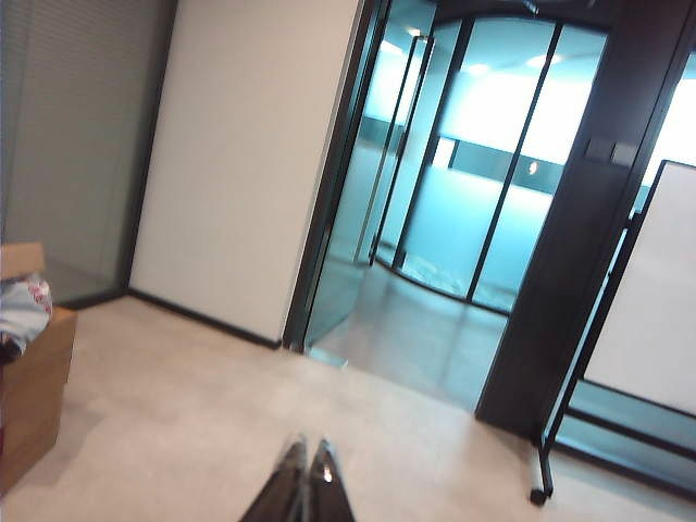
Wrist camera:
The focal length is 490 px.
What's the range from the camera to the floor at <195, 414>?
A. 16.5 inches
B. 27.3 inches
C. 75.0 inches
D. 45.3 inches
C
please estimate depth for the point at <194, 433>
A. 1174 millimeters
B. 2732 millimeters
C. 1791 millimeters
C
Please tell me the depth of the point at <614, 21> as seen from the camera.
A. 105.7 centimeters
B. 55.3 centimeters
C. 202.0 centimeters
C
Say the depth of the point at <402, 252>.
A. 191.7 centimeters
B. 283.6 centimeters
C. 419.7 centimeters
C
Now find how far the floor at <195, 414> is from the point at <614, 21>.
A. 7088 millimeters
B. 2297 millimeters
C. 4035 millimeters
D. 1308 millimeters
B
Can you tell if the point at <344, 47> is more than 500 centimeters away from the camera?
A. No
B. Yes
A
